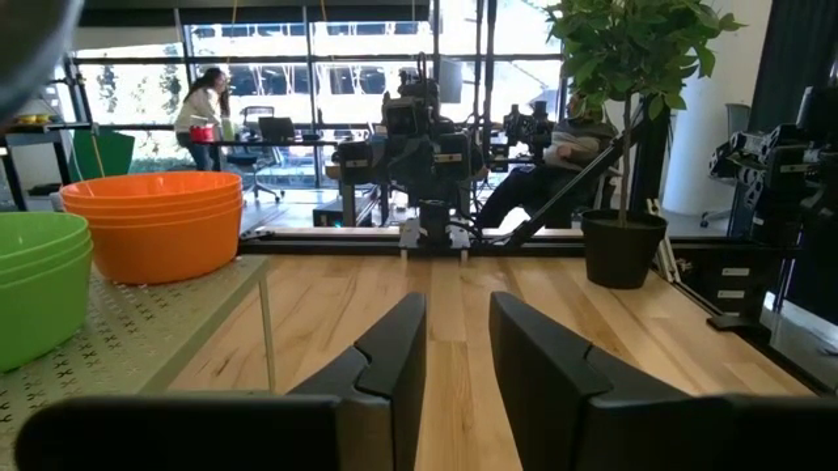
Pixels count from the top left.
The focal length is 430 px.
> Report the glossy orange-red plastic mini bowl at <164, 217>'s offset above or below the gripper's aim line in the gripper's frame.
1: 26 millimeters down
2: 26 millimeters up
1: 26 millimeters down
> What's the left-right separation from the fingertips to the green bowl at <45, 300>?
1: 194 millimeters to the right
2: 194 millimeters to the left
2: 194 millimeters to the left
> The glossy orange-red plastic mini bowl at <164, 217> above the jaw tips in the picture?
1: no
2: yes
2: yes
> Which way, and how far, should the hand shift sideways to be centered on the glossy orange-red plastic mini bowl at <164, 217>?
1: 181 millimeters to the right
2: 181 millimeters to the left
2: 181 millimeters to the left
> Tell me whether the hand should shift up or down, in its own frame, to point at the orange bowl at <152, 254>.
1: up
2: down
2: down
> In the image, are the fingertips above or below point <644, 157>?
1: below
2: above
1: below
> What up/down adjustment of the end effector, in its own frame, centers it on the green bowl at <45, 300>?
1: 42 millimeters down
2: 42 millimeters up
1: 42 millimeters down
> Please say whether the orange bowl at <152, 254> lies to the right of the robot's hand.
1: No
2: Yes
1: No
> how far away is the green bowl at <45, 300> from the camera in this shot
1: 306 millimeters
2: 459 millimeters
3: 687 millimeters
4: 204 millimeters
4: 204 millimeters
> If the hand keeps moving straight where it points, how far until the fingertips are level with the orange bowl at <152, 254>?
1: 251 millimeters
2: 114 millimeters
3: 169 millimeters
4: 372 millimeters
3: 169 millimeters
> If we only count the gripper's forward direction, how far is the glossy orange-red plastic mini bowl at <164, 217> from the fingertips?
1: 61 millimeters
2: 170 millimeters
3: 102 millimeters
2: 170 millimeters
